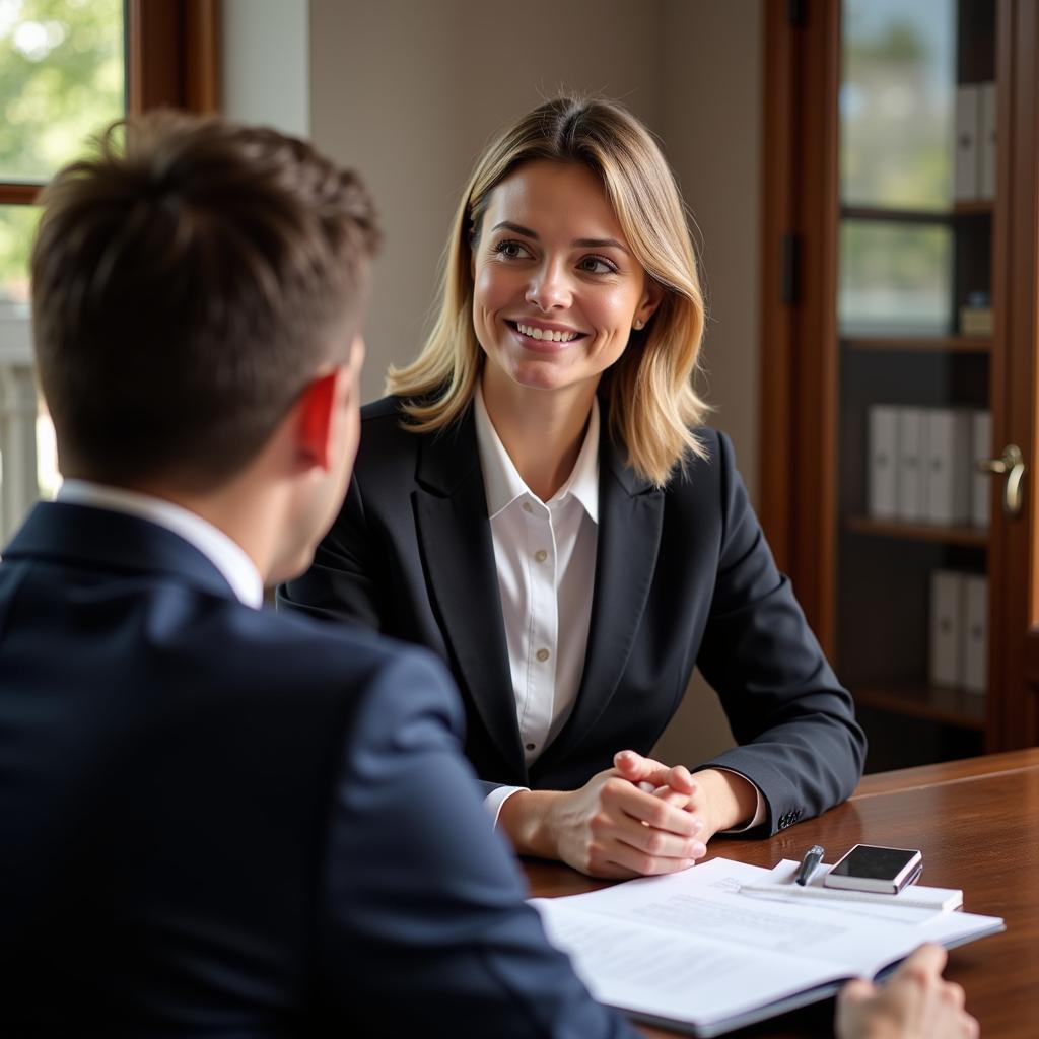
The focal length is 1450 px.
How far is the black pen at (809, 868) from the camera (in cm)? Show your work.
Opposite edges: (819, 845), (798, 885)
True size parallel to the image plane ~ 4.2 cm
Size in pixels = sqrt((819 - 798)**2 + (885 - 845)**2) = 45 px
Distance = focal length * true size / size in pixels = 1450 * 4.2 / 45 = 135.3 cm
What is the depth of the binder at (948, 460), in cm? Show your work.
Opposite edges: (947, 409), (947, 526)
True size parallel to the image plane ~ 25.4 cm
Size in pixels = 526 - 409 = 117 px
Distance = focal length * true size / size in pixels = 1450 * 25.4 / 117 = 314.8 cm
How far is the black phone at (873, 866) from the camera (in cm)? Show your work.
Opposite edges: (829, 869), (917, 878)
True size parallel to the image plane ~ 8.1 cm
Size in pixels = sqrt((917 - 829)**2 + (878 - 869)**2) = 88 px
Distance = focal length * true size / size in pixels = 1450 * 8.1 / 88 = 133.5 cm
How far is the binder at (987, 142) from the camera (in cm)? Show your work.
Opposite edges: (988, 83), (987, 200)
True size parallel to the image plane ~ 24.2 cm
Size in pixels = sqrt((988 - 987)**2 + (200 - 83)**2) = 117 px
Distance = focal length * true size / size in pixels = 1450 * 24.2 / 117 = 299.9 cm
